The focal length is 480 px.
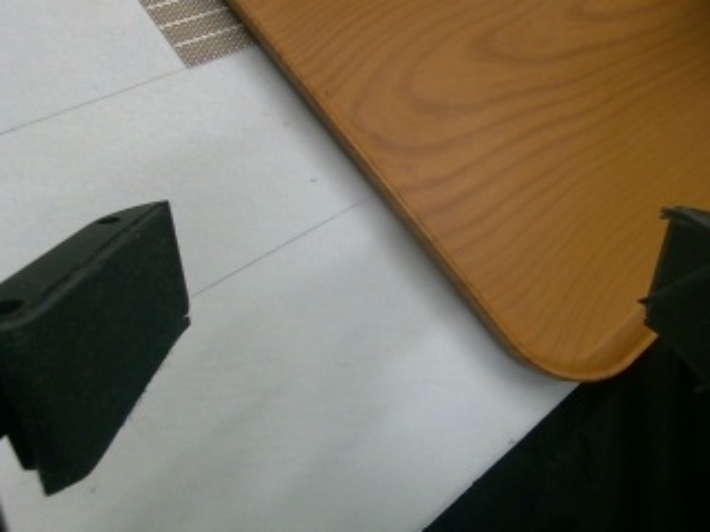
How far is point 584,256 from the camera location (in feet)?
0.644

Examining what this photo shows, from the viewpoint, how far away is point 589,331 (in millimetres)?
183

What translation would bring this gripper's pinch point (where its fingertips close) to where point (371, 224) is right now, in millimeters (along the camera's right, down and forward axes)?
(-4, -12, 85)

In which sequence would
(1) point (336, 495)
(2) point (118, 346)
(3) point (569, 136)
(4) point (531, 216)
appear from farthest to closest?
(3) point (569, 136) > (4) point (531, 216) > (1) point (336, 495) > (2) point (118, 346)

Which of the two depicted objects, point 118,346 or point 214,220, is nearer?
point 118,346

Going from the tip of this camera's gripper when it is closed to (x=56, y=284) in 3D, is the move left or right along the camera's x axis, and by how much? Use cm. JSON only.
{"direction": "left", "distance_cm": 5.0}

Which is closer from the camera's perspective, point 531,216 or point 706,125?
point 531,216

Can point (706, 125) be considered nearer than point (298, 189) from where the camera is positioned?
No

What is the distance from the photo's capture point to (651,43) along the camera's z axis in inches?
10.11

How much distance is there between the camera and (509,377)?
174 mm

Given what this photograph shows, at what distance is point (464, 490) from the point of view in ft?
0.512

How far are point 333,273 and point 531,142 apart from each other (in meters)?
0.112

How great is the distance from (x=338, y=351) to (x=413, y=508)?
0.184ft

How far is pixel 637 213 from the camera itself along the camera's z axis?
0.687 ft

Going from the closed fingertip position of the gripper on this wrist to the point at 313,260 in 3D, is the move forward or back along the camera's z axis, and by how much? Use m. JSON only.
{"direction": "forward", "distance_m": 0.075}

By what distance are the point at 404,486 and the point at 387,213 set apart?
10.1 cm

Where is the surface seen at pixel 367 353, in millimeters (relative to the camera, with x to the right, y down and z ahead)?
(5, 31, 170)

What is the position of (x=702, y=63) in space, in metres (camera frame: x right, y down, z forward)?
(0.195, -0.114, 0.257)

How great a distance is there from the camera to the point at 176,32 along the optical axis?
8.49 inches

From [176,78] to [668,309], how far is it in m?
0.200

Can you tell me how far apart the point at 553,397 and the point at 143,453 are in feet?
0.457

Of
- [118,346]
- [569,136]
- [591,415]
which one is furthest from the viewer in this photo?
[569,136]

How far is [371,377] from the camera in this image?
167mm

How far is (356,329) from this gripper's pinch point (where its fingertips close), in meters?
0.072

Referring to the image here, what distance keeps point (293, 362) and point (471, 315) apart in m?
0.069

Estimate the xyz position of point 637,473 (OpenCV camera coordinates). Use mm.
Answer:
(102, 75, 166)

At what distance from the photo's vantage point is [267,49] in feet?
0.699
